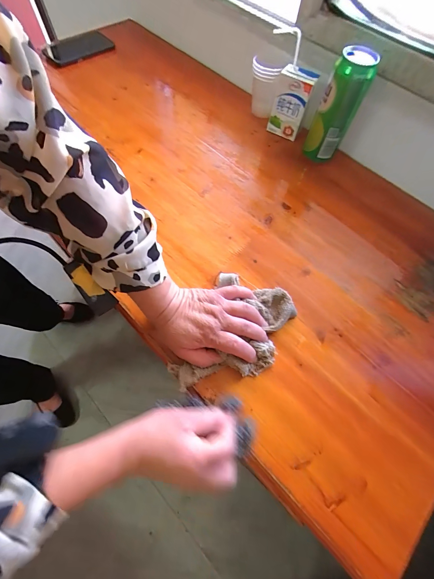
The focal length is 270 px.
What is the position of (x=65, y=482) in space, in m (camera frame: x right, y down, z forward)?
(-0.135, 0.172, 0.236)

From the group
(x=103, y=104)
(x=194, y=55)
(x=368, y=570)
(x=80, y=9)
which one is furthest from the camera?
(x=80, y=9)

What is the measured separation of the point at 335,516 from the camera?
290 mm

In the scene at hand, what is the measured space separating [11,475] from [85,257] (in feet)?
0.66

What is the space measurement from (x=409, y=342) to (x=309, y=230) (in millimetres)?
230

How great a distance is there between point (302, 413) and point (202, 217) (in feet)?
1.10

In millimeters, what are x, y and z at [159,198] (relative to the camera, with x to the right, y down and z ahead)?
(-104, -164, 478)

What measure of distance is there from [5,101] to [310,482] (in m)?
0.43

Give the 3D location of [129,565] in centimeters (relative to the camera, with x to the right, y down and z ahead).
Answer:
(-26.3, 82.6, 79.5)

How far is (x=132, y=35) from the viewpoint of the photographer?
28.96 inches

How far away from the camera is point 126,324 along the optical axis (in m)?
1.11

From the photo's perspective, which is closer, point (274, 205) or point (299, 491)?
point (299, 491)

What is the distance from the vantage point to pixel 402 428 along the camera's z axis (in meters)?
0.33

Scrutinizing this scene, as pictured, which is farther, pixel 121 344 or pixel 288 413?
pixel 121 344

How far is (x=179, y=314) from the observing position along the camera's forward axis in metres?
0.34

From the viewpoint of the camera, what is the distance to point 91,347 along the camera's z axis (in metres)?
1.07

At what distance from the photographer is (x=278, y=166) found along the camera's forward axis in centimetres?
52.8

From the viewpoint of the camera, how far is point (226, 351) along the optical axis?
1.077 feet

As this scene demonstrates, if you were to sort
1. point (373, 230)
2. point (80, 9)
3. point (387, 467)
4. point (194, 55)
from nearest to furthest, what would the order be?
point (387, 467) < point (373, 230) < point (194, 55) < point (80, 9)

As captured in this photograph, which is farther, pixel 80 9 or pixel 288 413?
pixel 80 9

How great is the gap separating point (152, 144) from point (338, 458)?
0.60 meters

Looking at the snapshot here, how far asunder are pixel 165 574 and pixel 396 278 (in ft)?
3.35

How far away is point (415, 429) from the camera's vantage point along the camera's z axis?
1.087 feet
